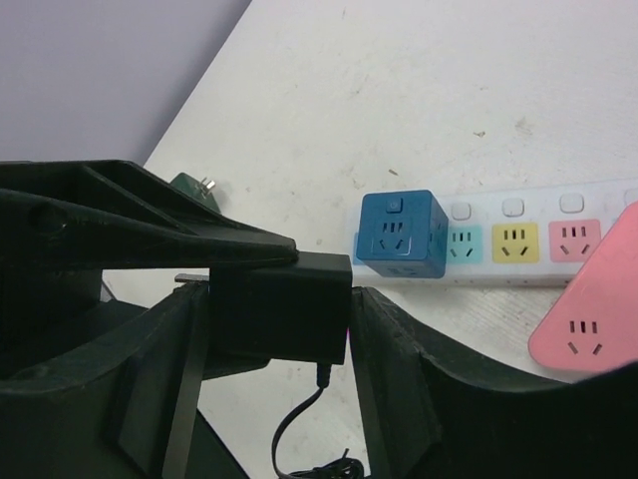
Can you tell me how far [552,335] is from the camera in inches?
12.23

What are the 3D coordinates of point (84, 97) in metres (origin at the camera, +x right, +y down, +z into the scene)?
(-0.337, -0.204, 0.593)

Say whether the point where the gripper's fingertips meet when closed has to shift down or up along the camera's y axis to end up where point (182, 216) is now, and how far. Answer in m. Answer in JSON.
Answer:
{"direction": "up", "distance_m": 0.027}

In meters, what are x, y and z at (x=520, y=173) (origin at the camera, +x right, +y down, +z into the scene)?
(0.185, -0.061, 0.412)

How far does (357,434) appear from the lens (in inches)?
15.89

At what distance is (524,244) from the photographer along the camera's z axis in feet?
1.190

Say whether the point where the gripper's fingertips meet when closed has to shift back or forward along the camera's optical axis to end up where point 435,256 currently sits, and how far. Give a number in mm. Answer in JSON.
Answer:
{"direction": "forward", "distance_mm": 205}

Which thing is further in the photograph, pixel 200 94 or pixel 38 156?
pixel 200 94

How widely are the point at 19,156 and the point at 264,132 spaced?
343 mm

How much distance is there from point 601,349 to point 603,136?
0.646ft

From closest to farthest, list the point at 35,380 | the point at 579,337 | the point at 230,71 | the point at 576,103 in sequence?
the point at 35,380, the point at 579,337, the point at 576,103, the point at 230,71

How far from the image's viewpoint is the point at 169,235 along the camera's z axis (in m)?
0.127

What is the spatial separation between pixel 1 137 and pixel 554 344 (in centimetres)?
66.2

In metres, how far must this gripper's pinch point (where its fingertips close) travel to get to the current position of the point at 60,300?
0.081

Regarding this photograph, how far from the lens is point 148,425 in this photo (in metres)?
0.087

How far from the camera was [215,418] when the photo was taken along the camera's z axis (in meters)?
0.479

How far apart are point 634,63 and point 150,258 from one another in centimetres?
45.5

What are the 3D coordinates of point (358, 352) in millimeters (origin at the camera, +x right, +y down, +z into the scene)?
(12, 36, 140)

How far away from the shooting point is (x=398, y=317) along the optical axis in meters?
0.110

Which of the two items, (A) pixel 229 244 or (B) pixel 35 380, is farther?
(A) pixel 229 244

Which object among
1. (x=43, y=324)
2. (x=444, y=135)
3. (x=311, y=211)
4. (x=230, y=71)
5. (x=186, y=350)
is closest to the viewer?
(x=186, y=350)

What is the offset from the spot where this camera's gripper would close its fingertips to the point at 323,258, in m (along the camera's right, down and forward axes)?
(0.016, -0.011, 0.008)

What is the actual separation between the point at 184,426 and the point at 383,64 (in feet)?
1.633

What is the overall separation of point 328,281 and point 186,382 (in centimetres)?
5.4

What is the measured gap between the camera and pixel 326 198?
50.4cm

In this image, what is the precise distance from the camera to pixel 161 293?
22.86 inches

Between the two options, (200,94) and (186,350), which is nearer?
(186,350)
